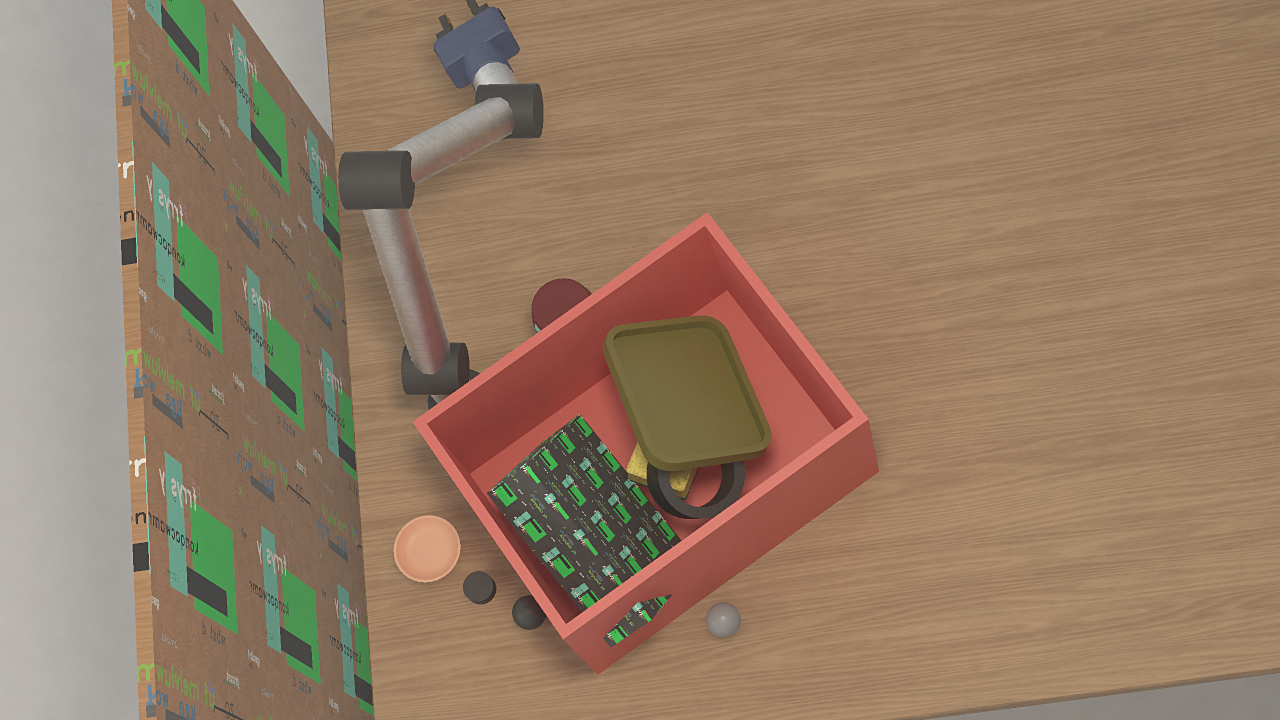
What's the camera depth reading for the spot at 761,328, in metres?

about 2.7 m

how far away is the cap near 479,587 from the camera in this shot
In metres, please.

about 2.7 m

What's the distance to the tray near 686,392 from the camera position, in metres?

about 2.6 m

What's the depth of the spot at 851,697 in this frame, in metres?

about 2.6 m

